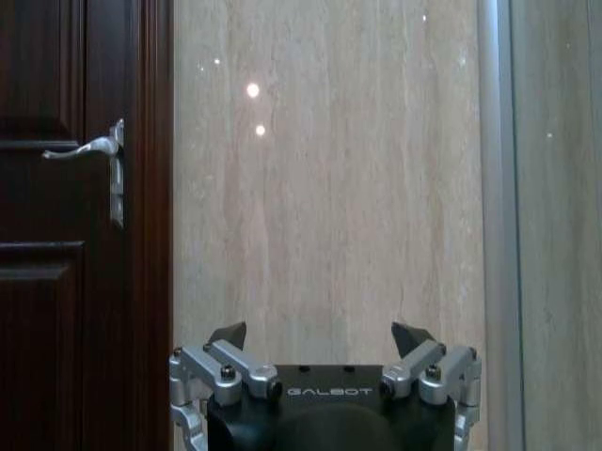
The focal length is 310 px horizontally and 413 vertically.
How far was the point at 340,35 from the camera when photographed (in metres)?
0.48

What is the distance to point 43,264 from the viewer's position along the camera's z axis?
1.773 feet

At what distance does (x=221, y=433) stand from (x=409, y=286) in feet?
1.39

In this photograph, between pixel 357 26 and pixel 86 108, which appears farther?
pixel 86 108

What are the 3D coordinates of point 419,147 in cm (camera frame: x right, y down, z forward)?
(18.2, -10.0, 49.3)

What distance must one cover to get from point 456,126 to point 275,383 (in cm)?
48.8

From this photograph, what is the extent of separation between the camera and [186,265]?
0.46 meters

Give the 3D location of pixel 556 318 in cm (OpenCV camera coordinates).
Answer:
(37.3, 10.0, 45.2)

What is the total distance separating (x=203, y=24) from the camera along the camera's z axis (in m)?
0.47

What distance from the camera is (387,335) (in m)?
0.48

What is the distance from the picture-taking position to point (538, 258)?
18.08 inches

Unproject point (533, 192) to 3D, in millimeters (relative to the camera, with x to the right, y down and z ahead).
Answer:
(350, -44, 467)

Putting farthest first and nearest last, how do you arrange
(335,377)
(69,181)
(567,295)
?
1. (69,181)
2. (567,295)
3. (335,377)

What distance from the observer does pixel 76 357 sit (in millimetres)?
538

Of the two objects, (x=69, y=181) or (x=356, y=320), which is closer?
(x=356, y=320)

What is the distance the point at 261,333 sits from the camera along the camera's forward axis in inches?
18.49

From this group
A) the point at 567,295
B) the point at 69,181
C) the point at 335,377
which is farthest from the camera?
the point at 69,181

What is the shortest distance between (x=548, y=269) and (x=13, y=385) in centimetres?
89.7

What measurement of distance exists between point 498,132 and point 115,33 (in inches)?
27.30

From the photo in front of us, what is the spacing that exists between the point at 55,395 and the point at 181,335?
0.28m

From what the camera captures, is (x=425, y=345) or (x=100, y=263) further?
(x=100, y=263)

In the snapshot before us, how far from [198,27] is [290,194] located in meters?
0.24

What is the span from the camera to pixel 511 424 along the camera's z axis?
48.6 cm
